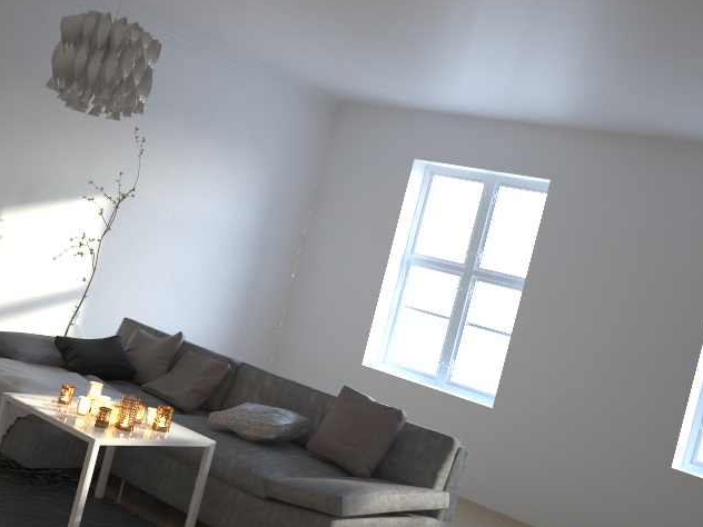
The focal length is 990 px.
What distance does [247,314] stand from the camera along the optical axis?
818 centimetres

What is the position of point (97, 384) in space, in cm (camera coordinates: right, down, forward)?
(-114, 54, 436)

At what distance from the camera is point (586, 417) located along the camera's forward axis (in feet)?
22.5

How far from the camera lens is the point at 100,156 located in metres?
6.68

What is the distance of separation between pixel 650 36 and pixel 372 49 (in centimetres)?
204

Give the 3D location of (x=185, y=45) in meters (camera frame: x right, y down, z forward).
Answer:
(-1.20, -1.58, 7.05)

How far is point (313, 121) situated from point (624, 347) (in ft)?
10.5

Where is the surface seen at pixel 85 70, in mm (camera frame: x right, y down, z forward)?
(-915, -663, 3327)

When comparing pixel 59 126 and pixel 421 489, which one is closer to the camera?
pixel 421 489

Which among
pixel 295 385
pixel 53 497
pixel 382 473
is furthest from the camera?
pixel 295 385

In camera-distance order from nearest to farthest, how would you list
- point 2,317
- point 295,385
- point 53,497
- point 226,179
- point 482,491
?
point 53,497
point 295,385
point 2,317
point 482,491
point 226,179

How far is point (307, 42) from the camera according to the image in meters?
6.45

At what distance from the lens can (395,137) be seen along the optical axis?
8129mm

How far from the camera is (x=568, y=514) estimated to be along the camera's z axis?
6.82 meters

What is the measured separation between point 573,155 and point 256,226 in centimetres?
256

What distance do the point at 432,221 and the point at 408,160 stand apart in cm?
54

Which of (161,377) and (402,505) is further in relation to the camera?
(161,377)

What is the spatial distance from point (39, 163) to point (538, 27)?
10.9 ft

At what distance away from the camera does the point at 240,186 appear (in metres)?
7.82

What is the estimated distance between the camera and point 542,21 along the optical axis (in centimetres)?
476

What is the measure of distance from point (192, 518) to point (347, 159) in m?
4.47

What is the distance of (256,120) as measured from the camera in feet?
25.6

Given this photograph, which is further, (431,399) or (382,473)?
(431,399)
